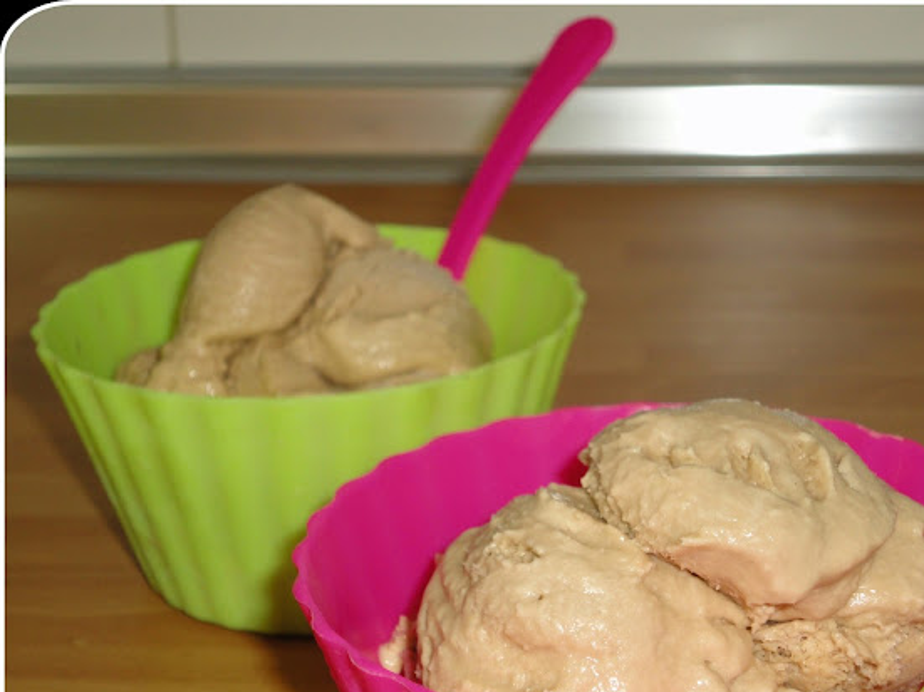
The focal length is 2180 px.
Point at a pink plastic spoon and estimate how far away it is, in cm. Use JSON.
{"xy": [524, 131], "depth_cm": 42.6}
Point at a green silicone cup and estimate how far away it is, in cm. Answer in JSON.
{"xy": [284, 446], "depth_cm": 33.9}
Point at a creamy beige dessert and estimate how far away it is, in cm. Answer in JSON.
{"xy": [693, 582], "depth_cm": 28.1}
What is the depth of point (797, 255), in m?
0.577
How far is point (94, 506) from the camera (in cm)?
42.0
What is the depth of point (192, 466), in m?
0.343
